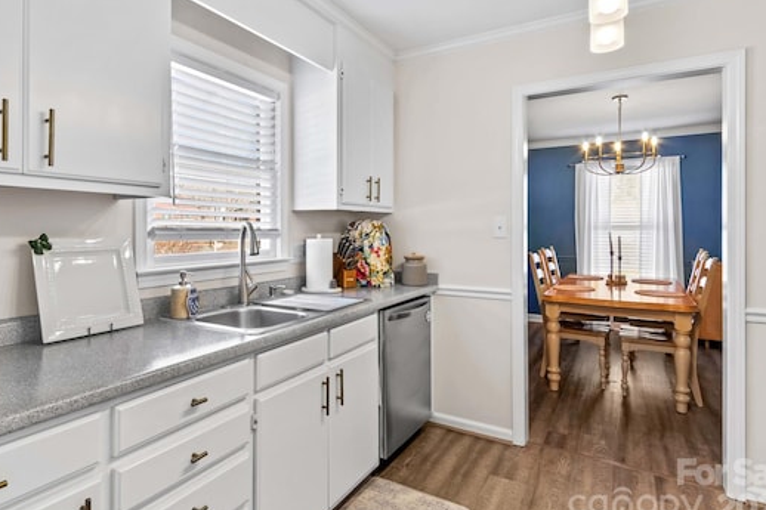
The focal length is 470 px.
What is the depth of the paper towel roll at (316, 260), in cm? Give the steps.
Edge pixels: (318, 235), (318, 292)
Real size ≈ 31.9 cm
Apparent size = 292 - 235 = 57 px
Distance from the camera = focal length × real size / apparent size = 470 × 31.9 / 57 = 263.0 cm
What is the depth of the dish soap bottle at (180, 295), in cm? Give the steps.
Edge pixels: (184, 270), (178, 319)
Real size ≈ 19.5 cm
Apparent size = √((184 - 178)² + (319 - 270)²) = 49 px
Distance from the camera = focal length × real size / apparent size = 470 × 19.5 / 49 = 187.0 cm
